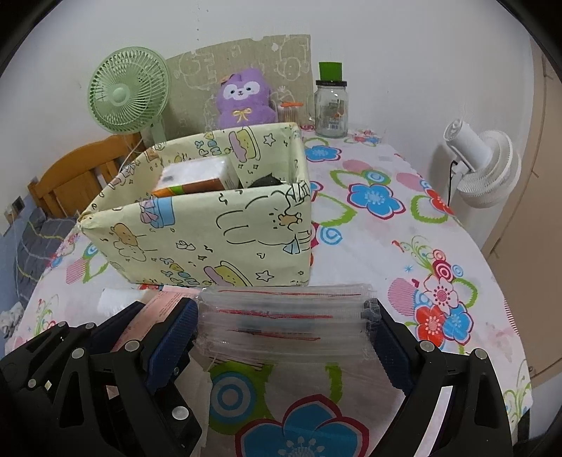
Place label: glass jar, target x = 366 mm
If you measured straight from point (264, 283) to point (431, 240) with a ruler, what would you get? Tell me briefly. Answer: Just about 7.6 inches.
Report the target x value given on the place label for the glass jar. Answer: The target x value for the glass jar is 366 mm.
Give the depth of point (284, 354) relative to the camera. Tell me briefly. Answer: The depth is 4.0 inches.
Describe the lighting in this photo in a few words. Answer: Bright and fairly even.
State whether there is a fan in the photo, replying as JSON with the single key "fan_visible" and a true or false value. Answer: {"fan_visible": true}
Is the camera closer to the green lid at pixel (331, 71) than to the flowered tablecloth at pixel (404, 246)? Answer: No
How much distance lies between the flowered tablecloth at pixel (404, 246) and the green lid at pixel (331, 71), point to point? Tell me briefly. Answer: Roughly 15.7 inches.
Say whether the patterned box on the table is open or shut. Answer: The patterned box is open at the top.
